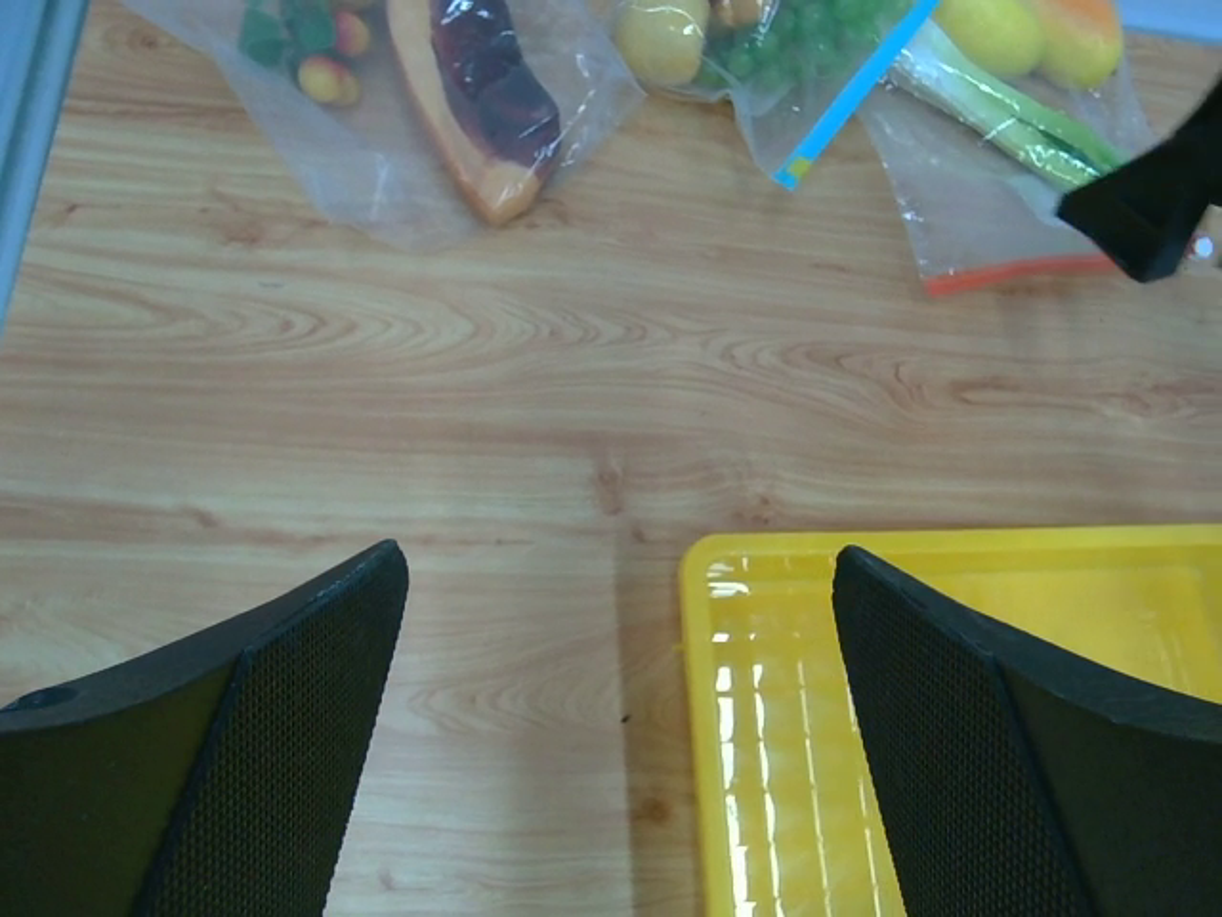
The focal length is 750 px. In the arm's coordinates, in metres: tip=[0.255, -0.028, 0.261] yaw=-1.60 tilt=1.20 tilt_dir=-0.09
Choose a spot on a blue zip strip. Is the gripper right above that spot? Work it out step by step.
Blue zip strip: at (846, 104)
Where the gripper would land: (540, 660)
Gap right in the image ≈ 0.168 m
Gap up in the image ≈ 0.329 m
Image right, in the arm's axes = (cos(yaw), sin(yaw)) = (cos(-1.60), sin(-1.60)) = (-0.029, -1.000)
Image up, in the arm's axes = (-sin(yaw), cos(yaw)) = (1.000, -0.029)
Move = gap right · image right + gap up · image up = 0.168 · (-0.029, -1.000) + 0.329 · (1.000, -0.029) = (0.324, -0.178) m
Goal = tip + move = (0.255, -0.028) + (0.324, -0.178) = (0.579, -0.206) m
Length of the move = √(0.324² + (-0.178)²) = 0.370 m
Lined up (within 0.02 m)? 0.370 ≥ 0.02, so no
